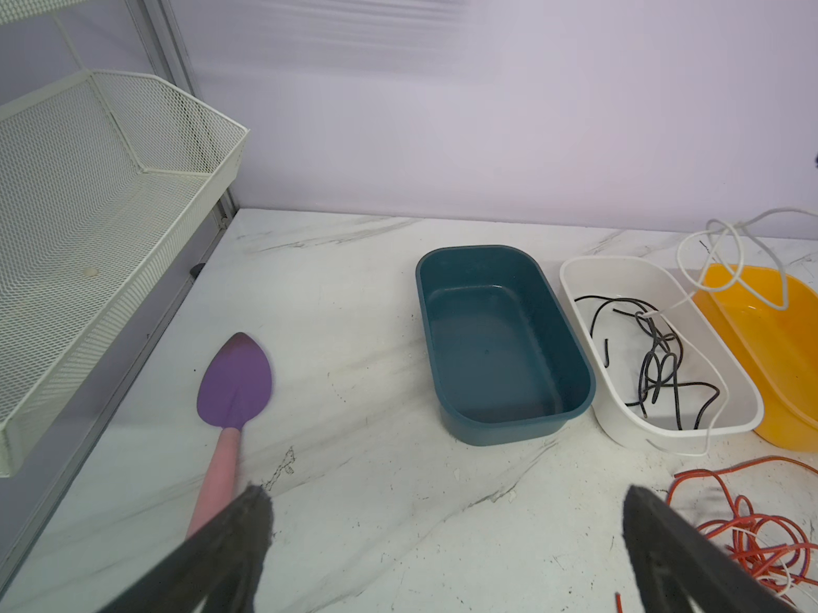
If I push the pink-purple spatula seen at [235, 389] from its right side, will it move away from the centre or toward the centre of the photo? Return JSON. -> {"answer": "away from the centre"}
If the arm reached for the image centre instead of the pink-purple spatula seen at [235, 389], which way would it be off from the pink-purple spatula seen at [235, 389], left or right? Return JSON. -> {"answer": "right"}
